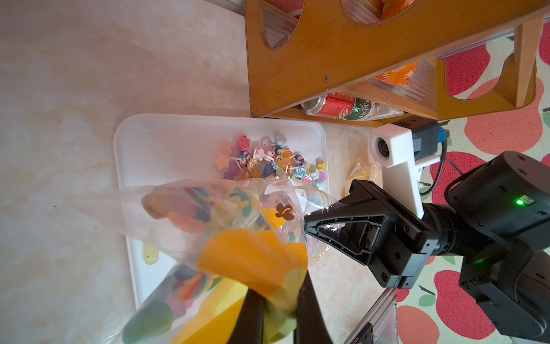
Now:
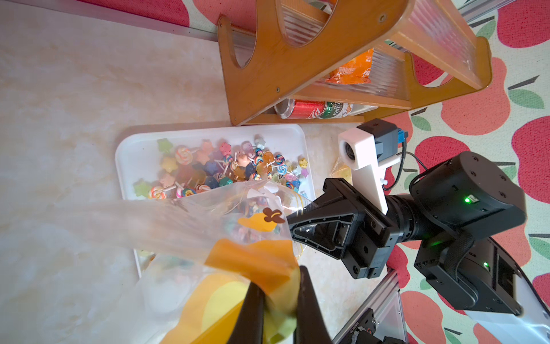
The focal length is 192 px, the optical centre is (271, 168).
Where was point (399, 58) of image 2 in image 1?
[432, 64]
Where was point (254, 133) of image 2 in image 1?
[274, 128]
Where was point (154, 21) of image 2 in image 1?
out of view
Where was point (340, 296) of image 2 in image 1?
[343, 310]
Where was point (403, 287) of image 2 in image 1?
[400, 301]
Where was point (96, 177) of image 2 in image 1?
[87, 163]
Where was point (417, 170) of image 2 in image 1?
[434, 184]
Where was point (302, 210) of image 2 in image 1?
moved
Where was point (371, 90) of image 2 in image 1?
[407, 93]
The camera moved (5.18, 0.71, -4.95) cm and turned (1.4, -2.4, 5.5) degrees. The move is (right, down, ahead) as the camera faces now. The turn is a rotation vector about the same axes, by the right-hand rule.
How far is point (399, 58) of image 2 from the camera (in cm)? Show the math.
In image 1: (432, 64)
Lens distortion: small, but non-square pixels can throw off triangulation
Estimated depth ≈ 52.1 cm
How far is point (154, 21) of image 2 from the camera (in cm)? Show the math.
In image 1: out of view, so can't triangulate
Estimated depth ≈ 32.7 cm
